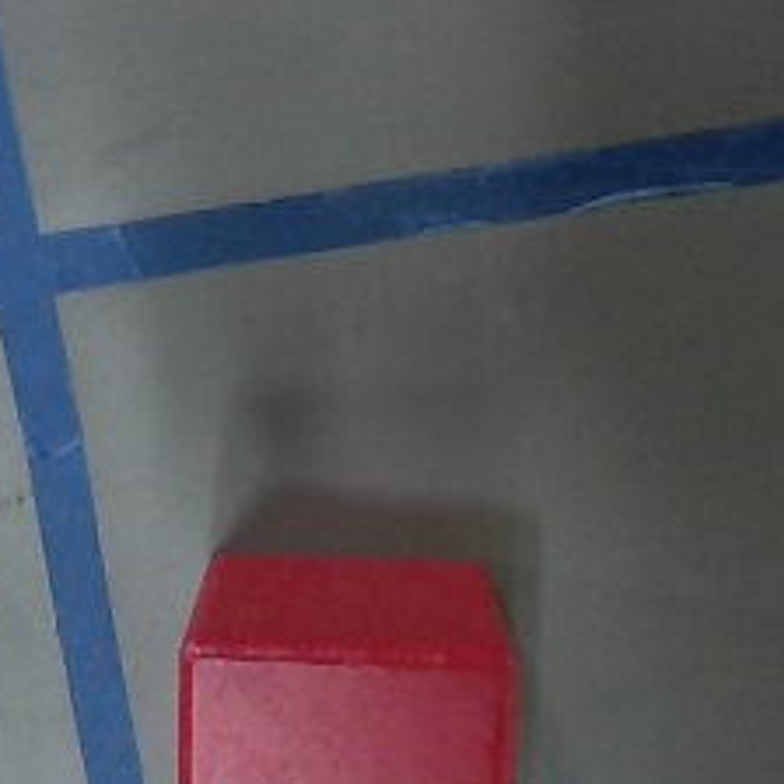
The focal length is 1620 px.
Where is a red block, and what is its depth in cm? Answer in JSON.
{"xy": [351, 680], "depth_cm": 23.5}
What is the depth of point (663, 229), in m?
0.27
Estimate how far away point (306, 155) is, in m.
0.26
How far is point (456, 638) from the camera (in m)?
0.24
